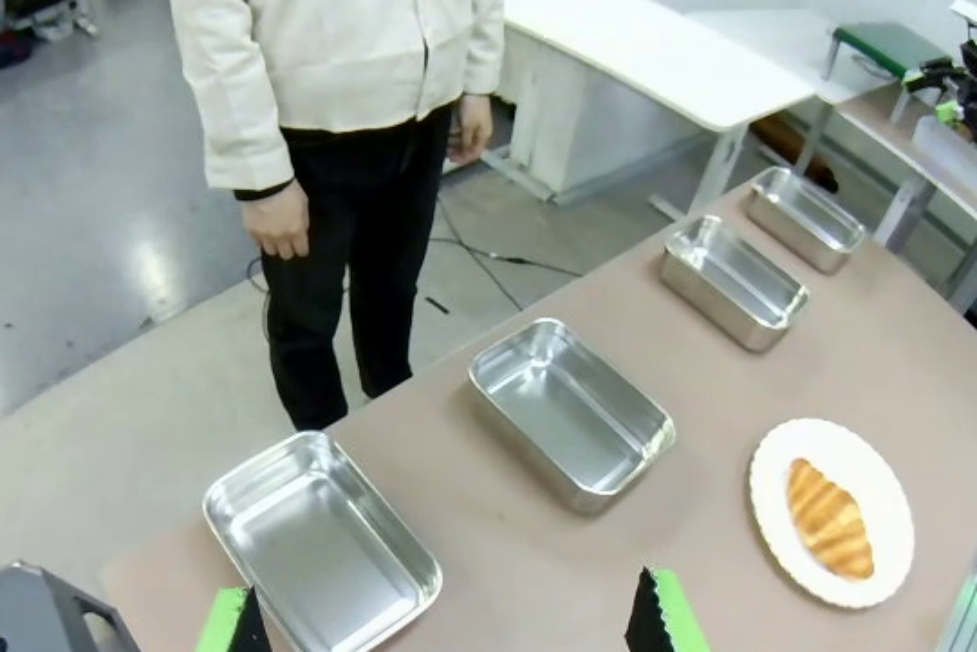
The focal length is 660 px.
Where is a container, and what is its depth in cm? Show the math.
Location: (557, 403)
Edge pixels: (500, 342), (637, 479)
Apparent size = √((637 − 500)² + (479 − 342)²) = 194 px
Actual size ≈ 18.8 cm
Depth = focal length × actual size / apparent size = 660 × 18.8 / 194 = 64.0 cm
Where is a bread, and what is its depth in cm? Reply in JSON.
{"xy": [826, 513], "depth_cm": 54.0}
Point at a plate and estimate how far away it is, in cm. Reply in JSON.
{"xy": [838, 450], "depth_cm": 62.1}
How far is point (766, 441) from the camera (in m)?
0.620
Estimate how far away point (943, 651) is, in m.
0.522
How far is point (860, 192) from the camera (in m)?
2.561
